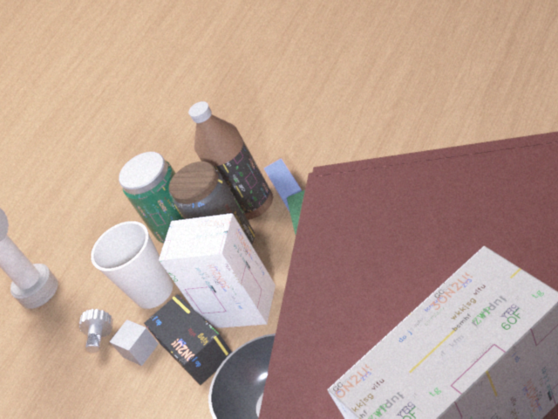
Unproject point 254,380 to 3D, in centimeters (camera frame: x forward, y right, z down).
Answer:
(126.5, -3.2, 22.3)

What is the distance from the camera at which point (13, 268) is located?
1.49m

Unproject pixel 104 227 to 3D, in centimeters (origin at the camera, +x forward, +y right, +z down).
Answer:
(161.3, -29.0, 3.0)

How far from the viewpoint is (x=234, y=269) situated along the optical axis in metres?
1.26

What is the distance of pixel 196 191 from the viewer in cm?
134.9

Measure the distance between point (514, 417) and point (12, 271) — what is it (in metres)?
1.09

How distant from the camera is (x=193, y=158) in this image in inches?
64.91

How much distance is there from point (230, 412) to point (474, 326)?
747 millimetres

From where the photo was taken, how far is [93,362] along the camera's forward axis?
141.2cm

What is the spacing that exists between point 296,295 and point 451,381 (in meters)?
0.21

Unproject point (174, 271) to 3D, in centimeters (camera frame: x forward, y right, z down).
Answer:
(128.0, -13.8, 8.1)

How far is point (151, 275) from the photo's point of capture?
4.587 feet

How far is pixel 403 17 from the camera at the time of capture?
5.570ft

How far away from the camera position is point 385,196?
2.411 ft

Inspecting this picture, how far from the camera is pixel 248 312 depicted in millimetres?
1322

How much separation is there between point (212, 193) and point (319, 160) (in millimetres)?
235

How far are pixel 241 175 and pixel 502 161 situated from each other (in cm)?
75.2
